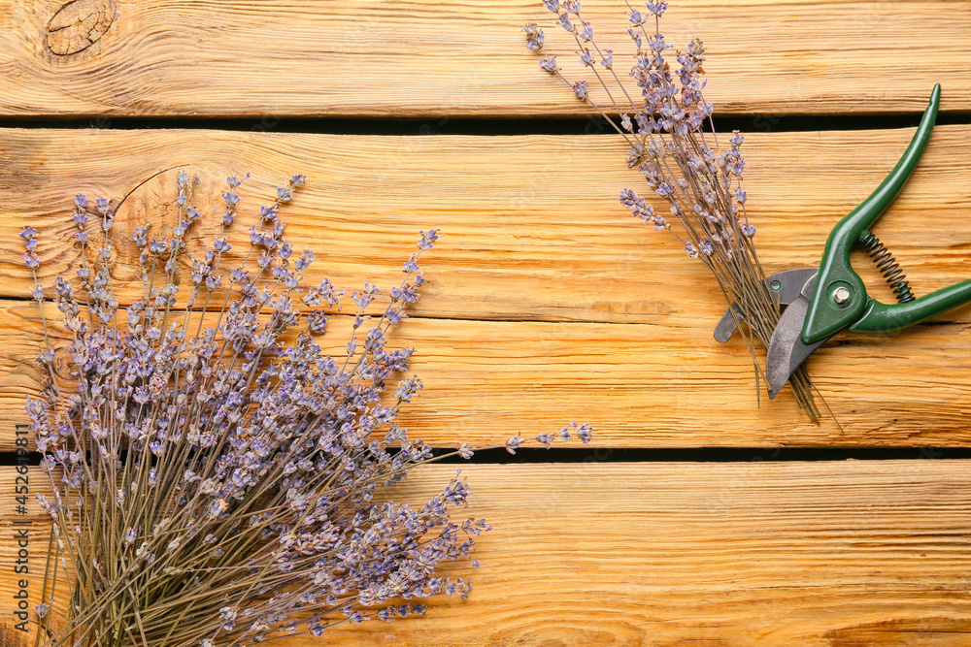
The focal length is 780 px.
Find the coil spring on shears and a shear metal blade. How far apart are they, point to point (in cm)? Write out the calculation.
Coil spring on shears: at (887, 267), depth ≈ 38.8 cm
Shear metal blade: at (789, 341), depth ≈ 37.8 cm
Offset in the image plane ≈ 6.4 cm
Depth offset = 38.8 - 37.8 = 1.0 cm
Straight-line distance = sqrt(offset in the image plane^2 + depth offset^2) = sqrt(6.4^2 + 1.0^2) = 6.5 cm
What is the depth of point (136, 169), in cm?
41.1
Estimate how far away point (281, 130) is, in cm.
42.9
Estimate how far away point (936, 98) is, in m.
0.40
